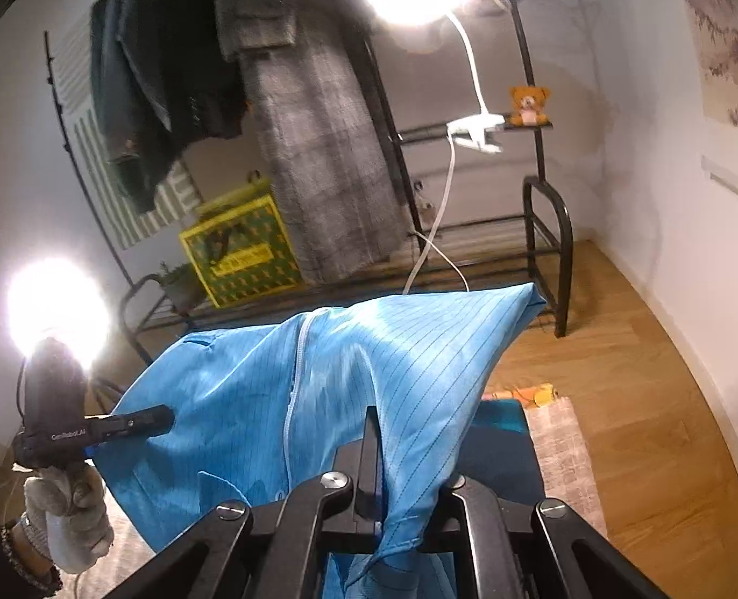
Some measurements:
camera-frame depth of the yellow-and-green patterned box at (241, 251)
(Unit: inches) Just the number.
34
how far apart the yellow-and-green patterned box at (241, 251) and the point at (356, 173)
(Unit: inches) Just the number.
16
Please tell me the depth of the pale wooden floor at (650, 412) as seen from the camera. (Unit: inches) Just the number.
21
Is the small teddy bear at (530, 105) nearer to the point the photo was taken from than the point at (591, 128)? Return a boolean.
true
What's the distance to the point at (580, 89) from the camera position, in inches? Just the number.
34
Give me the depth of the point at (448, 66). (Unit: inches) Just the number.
35
